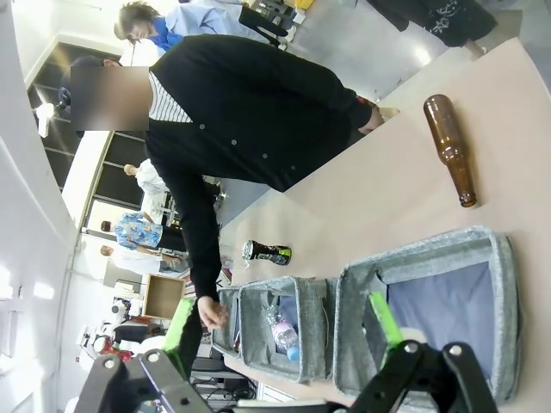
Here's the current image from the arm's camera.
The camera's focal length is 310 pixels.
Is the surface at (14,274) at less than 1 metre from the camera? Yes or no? No
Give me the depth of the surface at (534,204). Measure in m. Roughly 0.300 metres
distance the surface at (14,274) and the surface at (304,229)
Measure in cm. Roughly 331.2 centimetres
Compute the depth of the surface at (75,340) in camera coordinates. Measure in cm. Roughly 434.2 centimetres
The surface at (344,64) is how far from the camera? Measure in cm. Roughly 229.9 centimetres
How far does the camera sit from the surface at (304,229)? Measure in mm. Roughly 825 millimetres
